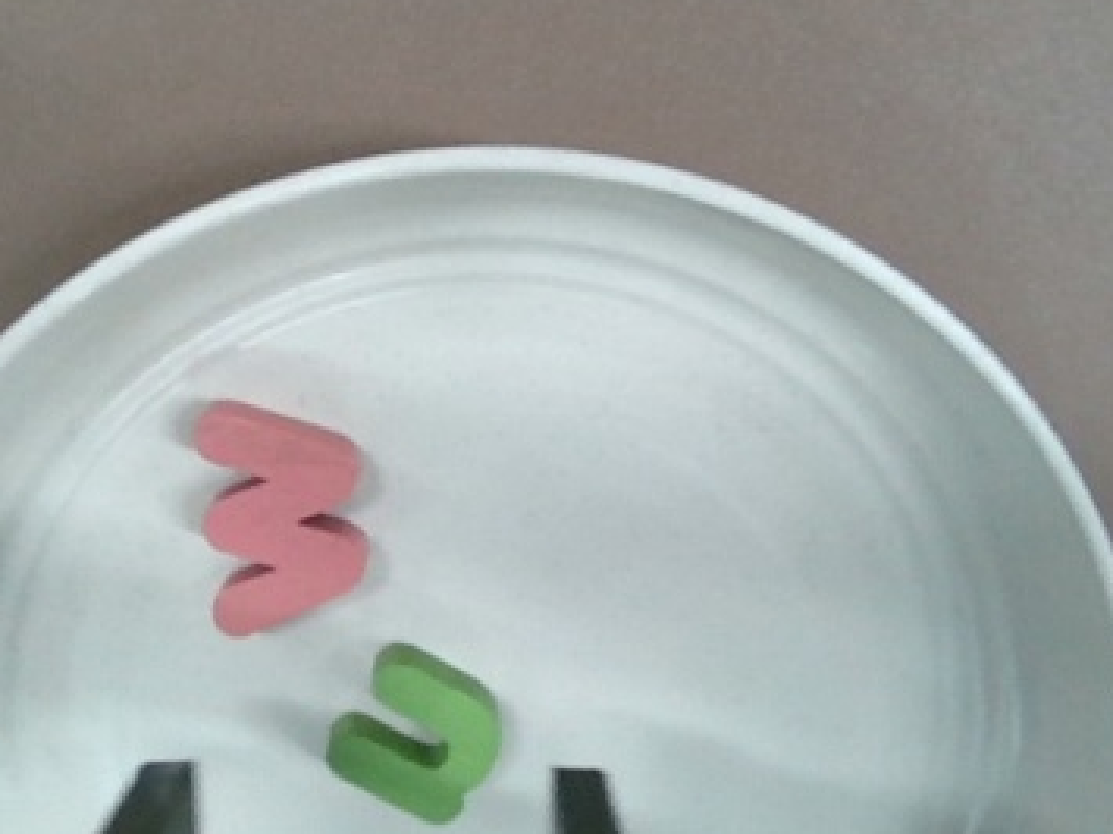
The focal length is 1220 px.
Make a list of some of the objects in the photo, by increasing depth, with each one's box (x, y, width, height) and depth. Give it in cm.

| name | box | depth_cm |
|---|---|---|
| red foam letter | [194, 401, 173, 235] | 18.8 |
| green foam letter | [326, 643, 176, 182] | 19.9 |

